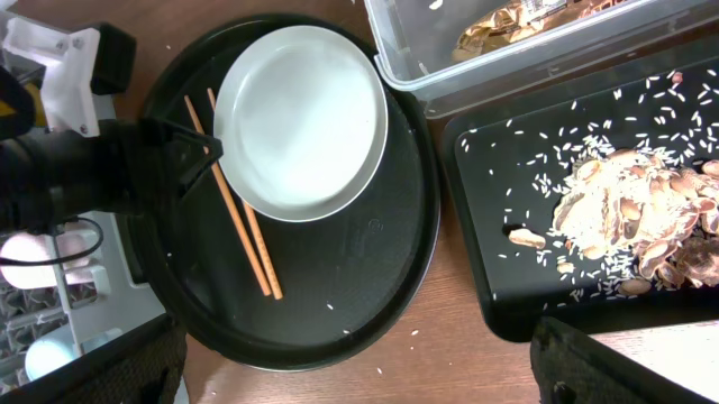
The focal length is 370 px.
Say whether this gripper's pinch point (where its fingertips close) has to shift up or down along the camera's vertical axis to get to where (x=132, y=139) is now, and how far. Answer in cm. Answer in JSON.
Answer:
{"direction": "up", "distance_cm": 7.6}

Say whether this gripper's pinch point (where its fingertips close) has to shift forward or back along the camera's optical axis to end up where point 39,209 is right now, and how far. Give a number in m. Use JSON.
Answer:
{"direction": "forward", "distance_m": 0.119}

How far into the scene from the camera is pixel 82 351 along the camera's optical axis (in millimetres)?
354

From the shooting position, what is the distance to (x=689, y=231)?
27.1cm

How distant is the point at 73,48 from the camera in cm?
23.8

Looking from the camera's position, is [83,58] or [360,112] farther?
[360,112]

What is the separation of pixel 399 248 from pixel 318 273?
0.293 ft

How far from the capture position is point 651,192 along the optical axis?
27.7cm

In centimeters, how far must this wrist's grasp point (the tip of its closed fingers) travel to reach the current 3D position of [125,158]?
22.7

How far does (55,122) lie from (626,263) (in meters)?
0.441

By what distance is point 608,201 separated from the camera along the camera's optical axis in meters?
0.288

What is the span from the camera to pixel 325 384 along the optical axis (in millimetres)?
384

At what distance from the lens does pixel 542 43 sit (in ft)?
0.729

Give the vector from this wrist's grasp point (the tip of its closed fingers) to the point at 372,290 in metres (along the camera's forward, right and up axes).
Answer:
(0.263, 0.016, -0.052)

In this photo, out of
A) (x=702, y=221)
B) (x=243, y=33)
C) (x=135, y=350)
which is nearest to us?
(x=135, y=350)

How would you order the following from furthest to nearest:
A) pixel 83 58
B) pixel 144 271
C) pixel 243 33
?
pixel 144 271, pixel 243 33, pixel 83 58

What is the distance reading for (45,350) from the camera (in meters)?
0.358

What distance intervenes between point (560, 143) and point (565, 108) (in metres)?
0.029

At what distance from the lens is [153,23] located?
1.411 ft

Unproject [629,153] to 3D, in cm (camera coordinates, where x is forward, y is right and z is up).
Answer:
(28.5, 21.6, 3.8)

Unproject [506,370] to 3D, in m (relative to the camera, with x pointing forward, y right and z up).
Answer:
(0.326, 0.135, -0.153)

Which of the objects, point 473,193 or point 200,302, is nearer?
point 473,193

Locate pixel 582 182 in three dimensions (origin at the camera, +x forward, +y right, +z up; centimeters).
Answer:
(29.5, 18.5, 1.5)

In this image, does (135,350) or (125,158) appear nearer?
(135,350)

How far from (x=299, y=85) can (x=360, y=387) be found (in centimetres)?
31.4

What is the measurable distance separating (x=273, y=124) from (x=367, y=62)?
0.118 meters

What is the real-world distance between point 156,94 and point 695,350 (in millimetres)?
554
